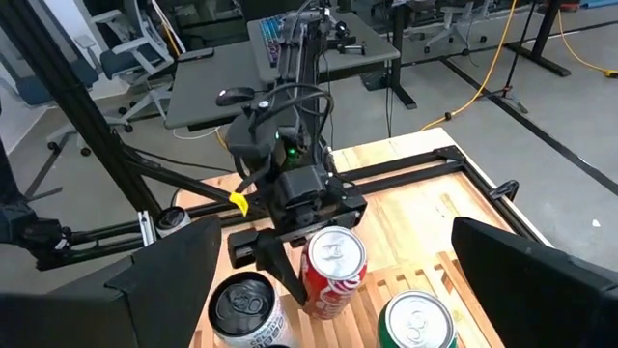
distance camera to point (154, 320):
0.2 feet
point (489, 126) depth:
7.3 feet
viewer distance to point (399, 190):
2.5 feet
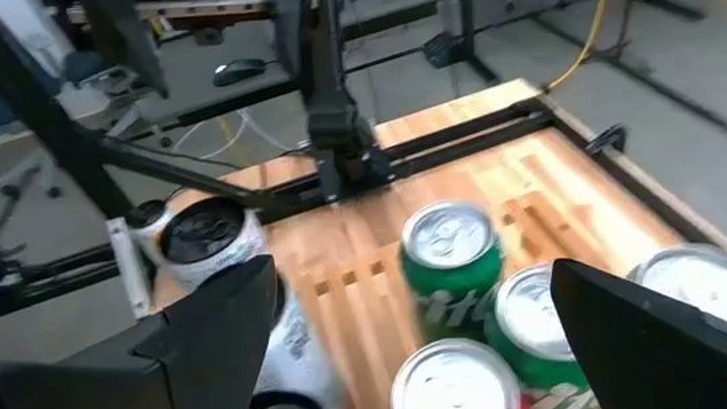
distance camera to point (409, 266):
0.8 feet
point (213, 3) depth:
1.0 feet
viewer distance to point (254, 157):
7.9 feet
